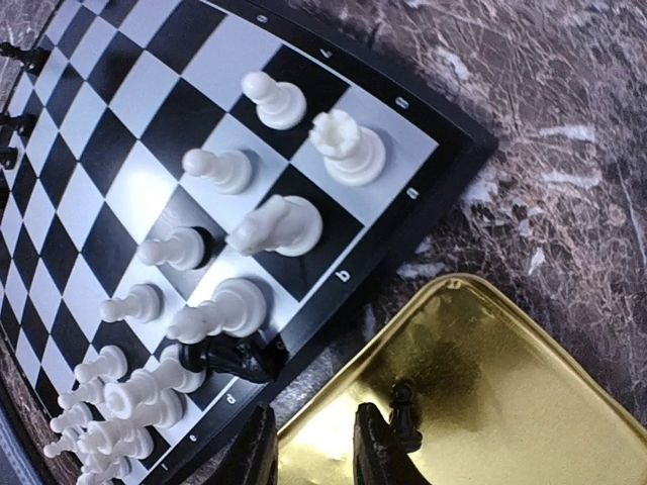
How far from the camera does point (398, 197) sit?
97 mm

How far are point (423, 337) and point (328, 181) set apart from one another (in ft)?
0.20

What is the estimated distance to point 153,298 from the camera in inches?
4.80

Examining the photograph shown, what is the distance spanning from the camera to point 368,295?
3.99 inches

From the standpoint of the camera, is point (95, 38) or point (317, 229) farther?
point (95, 38)

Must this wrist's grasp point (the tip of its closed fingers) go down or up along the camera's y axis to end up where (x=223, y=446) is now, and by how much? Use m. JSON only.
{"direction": "down", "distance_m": 0.030}

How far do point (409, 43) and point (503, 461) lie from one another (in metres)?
0.16

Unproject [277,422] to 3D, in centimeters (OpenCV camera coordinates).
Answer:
(-1.5, 7.4, 12.9)

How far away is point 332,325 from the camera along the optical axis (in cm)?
10.4

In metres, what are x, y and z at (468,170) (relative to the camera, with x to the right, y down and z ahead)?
(0.044, -0.021, 0.092)

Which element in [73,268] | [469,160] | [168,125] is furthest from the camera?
[73,268]

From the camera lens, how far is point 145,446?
0.12 m

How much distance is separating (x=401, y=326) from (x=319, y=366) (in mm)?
34

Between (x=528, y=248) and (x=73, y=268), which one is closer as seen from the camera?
(x=528, y=248)

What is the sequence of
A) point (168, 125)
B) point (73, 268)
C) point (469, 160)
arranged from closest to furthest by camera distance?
point (469, 160) < point (168, 125) < point (73, 268)

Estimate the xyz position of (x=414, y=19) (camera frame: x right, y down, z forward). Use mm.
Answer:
(38, -85, 109)

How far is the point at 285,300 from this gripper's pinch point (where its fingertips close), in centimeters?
3.8

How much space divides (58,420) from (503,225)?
0.716 feet

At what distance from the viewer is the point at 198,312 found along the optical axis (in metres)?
0.09

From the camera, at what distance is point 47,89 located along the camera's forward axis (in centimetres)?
15.4

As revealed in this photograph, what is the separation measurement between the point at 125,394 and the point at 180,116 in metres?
0.10

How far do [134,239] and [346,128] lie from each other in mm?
99

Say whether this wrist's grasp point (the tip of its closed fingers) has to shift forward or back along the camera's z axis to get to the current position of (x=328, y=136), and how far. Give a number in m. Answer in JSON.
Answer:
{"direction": "back", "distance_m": 0.018}

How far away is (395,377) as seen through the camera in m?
0.11

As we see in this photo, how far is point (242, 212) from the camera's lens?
0.369ft

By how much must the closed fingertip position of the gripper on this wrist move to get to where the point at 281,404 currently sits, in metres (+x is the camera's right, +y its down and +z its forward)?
(-0.013, 0.012, 0.034)
